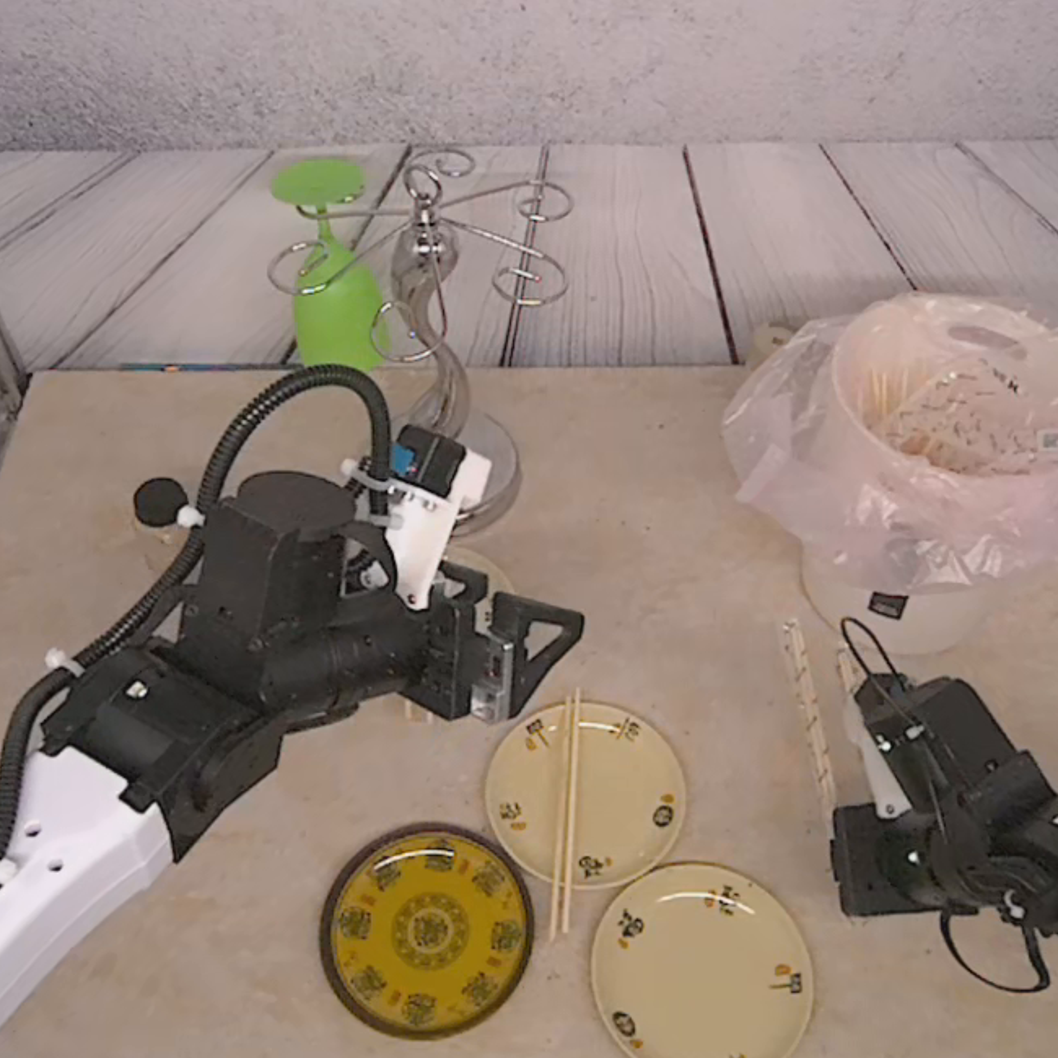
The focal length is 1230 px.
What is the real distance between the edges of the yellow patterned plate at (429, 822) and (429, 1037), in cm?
14.5
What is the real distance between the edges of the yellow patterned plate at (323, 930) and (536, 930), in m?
0.151
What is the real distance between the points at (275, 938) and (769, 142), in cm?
76.1
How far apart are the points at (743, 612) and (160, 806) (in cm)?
64.8
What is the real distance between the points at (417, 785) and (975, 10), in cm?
75.9
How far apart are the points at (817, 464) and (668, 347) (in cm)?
37.4
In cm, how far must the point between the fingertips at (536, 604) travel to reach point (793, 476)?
25.5
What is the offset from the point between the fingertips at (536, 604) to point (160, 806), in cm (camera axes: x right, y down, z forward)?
-15.6, 5.7, -22.9
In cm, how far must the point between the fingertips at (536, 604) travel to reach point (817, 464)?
28.5
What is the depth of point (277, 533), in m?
0.547
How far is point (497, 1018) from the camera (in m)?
0.831
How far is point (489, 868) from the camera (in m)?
0.896
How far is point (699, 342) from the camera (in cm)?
124.5
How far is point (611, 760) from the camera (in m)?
0.944
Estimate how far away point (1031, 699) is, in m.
1.000
